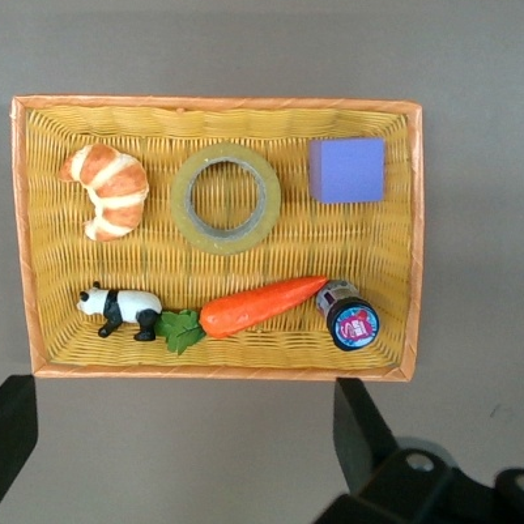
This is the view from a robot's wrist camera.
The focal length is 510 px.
(1) Distance and direction, both horizontal and vertical, from the gripper's aim to the tray at (214, 103)? Use inches. Answer in a sentence.
Solution: Relative to where the gripper currently aims, the tray at (214, 103) lies 0.3 in to the right and 5.5 in up.
